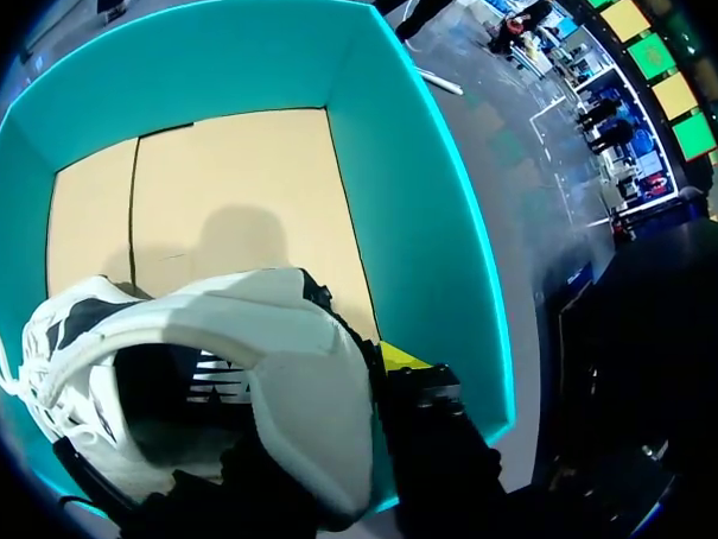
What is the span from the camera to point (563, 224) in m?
1.89

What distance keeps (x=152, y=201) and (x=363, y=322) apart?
22.6cm

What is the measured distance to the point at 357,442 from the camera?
6.4 cm

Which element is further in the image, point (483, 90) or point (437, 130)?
point (483, 90)

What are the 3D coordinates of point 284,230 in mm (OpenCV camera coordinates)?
(-64, -33, 208)

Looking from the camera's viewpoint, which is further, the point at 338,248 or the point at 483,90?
the point at 483,90

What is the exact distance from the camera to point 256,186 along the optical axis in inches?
7.99

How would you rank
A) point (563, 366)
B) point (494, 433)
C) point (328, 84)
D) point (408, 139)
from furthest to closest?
point (563, 366) > point (328, 84) > point (408, 139) > point (494, 433)

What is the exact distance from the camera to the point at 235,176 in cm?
19.6

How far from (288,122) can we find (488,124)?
2.14 metres

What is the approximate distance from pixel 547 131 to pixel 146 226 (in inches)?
152.26

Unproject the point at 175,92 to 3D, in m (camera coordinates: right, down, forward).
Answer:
(-0.163, -0.151, 0.133)

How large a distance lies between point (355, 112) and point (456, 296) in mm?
163

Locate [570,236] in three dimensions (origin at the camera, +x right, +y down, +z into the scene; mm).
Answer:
(2215, -297, 1934)

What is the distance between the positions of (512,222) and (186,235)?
41.9cm

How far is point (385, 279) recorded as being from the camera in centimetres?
19.4

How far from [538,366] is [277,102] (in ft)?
1.72

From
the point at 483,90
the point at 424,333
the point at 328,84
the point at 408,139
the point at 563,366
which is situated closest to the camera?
the point at 408,139

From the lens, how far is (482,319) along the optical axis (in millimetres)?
109

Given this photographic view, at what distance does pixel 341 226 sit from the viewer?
0.23m

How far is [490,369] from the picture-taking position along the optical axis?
0.352 ft

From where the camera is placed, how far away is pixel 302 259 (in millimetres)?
211

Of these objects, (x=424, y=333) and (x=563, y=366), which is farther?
(x=563, y=366)
